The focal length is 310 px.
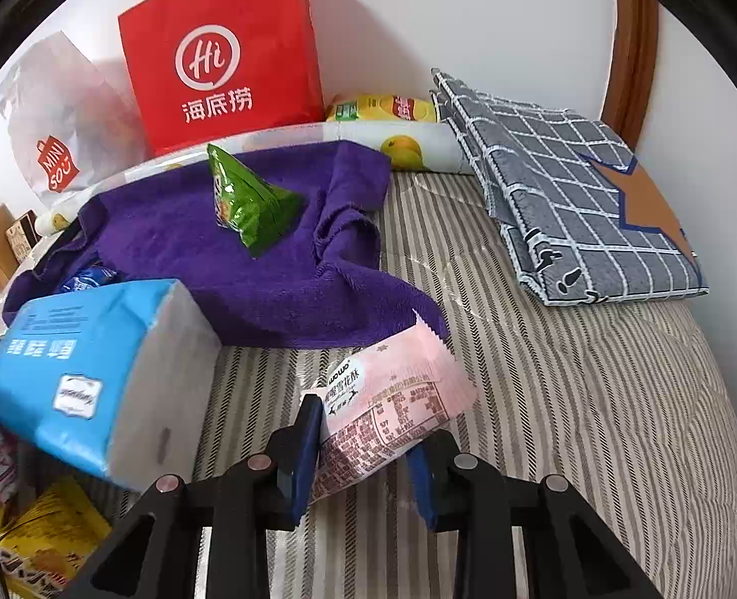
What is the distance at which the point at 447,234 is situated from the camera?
0.23 m

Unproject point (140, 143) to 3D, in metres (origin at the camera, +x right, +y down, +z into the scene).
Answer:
(-0.326, -0.237, 0.316)

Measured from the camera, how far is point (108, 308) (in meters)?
0.10

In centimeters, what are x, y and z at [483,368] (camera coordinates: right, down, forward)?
(5.9, 3.4, 14.8)

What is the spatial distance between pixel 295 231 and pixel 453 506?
0.655ft

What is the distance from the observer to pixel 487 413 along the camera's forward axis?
0.13m

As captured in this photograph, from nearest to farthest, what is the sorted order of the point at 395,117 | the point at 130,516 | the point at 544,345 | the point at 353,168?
the point at 130,516, the point at 544,345, the point at 353,168, the point at 395,117

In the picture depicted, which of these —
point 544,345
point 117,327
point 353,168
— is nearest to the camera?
point 117,327

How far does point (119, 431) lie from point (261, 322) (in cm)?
8.4

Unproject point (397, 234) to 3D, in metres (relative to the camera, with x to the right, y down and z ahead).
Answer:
(0.022, -0.048, 0.228)

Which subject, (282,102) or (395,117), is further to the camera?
(395,117)

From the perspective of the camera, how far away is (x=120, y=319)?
3.67 inches

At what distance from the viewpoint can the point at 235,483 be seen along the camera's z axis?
6.3cm

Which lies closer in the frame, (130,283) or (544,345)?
(130,283)

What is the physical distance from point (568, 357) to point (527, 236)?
78 mm

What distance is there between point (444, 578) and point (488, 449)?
0.06 m

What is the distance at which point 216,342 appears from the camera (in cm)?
15.0

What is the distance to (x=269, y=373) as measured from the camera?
0.15 meters

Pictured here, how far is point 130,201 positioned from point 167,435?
0.33 metres

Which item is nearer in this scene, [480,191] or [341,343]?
[341,343]

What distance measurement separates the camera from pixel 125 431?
0.231 feet

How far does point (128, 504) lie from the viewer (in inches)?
3.51

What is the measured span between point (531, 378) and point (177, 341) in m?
0.17
